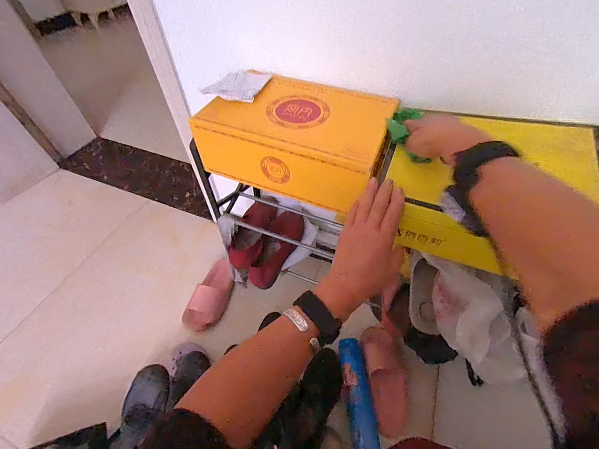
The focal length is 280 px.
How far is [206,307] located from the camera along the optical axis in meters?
0.866

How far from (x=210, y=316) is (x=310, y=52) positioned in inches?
32.82

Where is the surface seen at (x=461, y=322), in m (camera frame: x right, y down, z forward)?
(0.280, 0.170, 0.481)

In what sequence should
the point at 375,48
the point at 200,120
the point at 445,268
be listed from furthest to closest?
the point at 375,48
the point at 445,268
the point at 200,120

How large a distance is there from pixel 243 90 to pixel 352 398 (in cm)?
75.7

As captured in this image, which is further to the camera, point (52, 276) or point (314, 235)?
point (52, 276)

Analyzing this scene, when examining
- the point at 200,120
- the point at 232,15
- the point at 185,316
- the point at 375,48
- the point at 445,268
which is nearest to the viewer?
the point at 200,120

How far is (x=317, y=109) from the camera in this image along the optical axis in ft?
1.598

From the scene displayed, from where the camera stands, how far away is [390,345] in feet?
2.556

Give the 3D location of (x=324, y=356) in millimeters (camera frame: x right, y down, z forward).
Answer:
(69, 363, 765)

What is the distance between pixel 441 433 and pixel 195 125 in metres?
0.903

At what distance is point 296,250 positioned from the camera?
2.534 ft

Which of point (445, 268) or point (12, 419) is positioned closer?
point (445, 268)

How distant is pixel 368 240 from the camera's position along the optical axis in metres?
0.359

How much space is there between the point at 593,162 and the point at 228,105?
55.2cm

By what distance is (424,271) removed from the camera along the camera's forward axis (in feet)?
1.775

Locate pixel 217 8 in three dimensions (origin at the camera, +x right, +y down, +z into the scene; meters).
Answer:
(-0.193, -0.512, 0.660)

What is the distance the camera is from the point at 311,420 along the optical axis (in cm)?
69.3

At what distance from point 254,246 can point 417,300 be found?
1.325ft

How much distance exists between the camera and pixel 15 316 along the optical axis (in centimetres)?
83.5

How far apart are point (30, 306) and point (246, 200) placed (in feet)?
2.397

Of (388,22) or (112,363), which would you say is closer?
(388,22)

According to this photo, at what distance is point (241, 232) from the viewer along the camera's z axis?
0.718m
